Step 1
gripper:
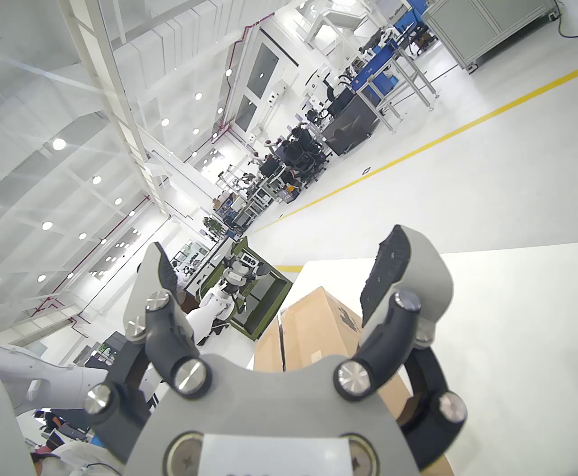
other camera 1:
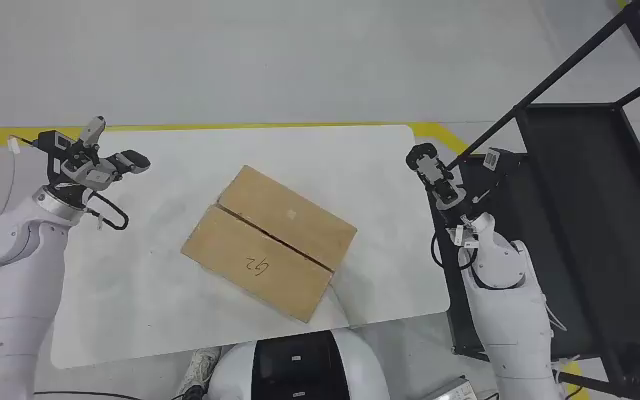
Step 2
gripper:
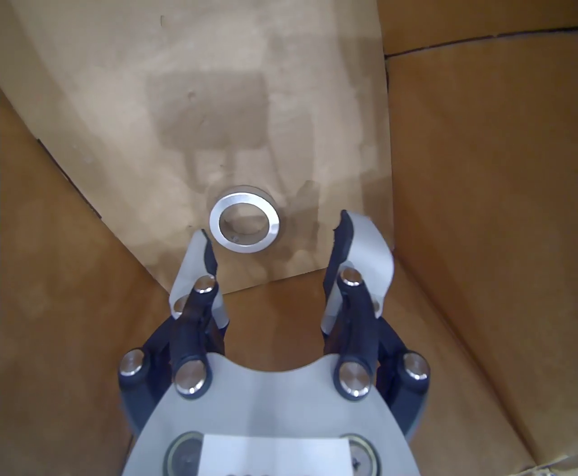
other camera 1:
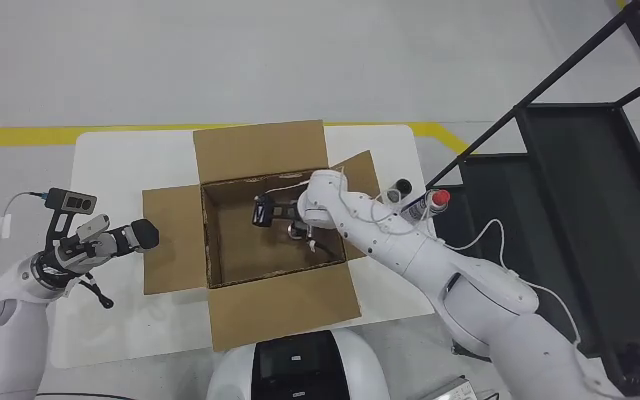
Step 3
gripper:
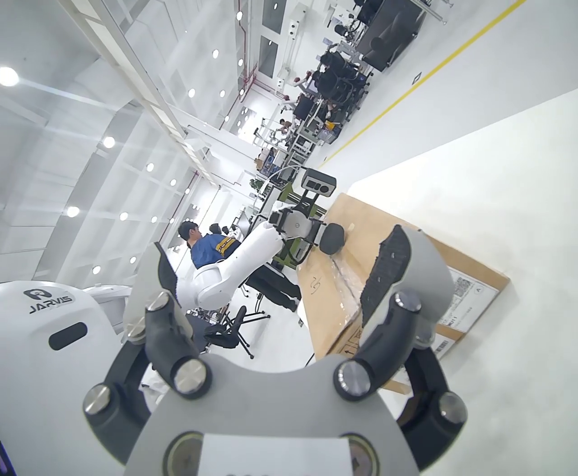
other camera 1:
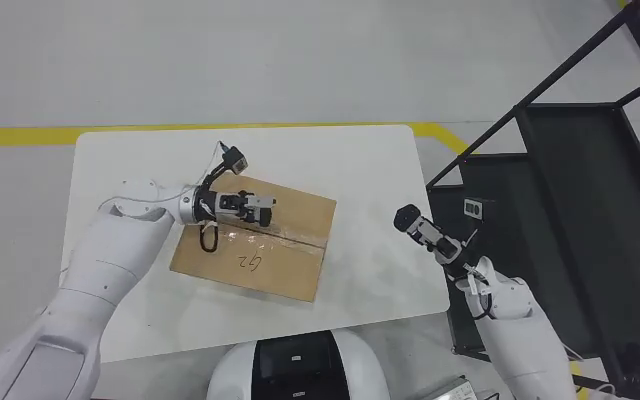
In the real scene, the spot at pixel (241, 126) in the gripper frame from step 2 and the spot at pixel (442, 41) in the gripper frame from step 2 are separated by 0.10 m, point to point.
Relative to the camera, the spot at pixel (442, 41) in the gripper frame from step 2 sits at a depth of 0.07 m.
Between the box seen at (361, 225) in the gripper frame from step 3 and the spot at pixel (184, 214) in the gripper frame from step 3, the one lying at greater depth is the spot at pixel (184, 214) in the gripper frame from step 3.
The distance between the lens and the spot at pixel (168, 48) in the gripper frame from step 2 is 0.11 m.
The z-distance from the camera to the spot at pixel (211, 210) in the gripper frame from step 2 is 0.15 m.
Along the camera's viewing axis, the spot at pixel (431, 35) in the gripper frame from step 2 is 0.08 m out.
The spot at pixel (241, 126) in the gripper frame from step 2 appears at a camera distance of 0.13 m.
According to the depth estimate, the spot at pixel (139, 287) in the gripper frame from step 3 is 0.09 m from the camera.
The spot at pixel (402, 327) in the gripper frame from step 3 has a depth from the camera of 0.06 m.
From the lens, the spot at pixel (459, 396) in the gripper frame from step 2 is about 0.10 m away.
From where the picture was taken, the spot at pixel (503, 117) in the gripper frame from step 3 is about 1.04 m away.
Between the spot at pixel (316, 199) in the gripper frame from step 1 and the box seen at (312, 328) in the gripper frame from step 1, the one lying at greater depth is the spot at pixel (316, 199) in the gripper frame from step 1.
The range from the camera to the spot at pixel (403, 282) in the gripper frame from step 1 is 0.07 m.
